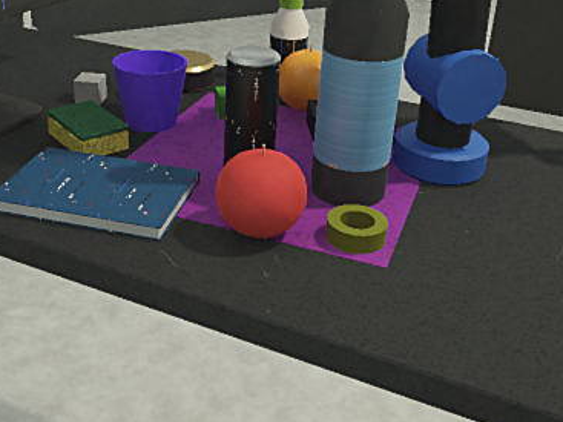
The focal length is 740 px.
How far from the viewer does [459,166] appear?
0.771m

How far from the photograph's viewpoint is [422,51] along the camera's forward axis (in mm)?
766

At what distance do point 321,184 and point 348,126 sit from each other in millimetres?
73

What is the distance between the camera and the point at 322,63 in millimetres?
687

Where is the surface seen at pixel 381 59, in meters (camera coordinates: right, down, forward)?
(0.089, -0.136, 0.657)

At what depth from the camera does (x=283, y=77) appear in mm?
903

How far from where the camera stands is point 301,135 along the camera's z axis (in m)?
0.872

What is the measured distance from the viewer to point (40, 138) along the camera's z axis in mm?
825

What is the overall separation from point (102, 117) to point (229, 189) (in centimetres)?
25.0

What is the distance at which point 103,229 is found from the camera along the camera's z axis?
0.667 meters

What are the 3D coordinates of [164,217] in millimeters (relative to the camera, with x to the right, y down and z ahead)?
(-106, 5, 670)

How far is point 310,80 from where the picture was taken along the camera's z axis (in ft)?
2.911

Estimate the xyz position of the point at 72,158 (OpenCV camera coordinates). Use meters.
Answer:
(-0.217, -0.054, 0.758)

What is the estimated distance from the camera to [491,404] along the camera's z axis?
529 mm

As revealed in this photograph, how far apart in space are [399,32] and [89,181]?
327 mm
